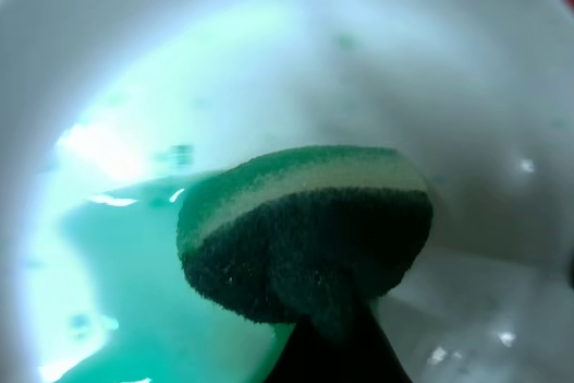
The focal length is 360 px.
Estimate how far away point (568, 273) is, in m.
0.109
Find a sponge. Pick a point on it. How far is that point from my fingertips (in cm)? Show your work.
Where the fingertips would meet: at (337, 322), depth: about 9.5 cm
Sponge: at (304, 225), depth: about 8.9 cm
Forward = object depth - fingertip depth = 8.9 - 9.5 = -0.6 cm
Right of the fingertips: about -0.8 cm
Down from the fingertips: about -2.7 cm
Straight-line distance = sqrt(forward^2 + right^2 + down^2) = sqrt((-0.6)^2 + (-0.8)^2 + (-2.7)^2) = 2.9 cm
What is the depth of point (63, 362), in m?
0.083
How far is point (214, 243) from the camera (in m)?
0.086
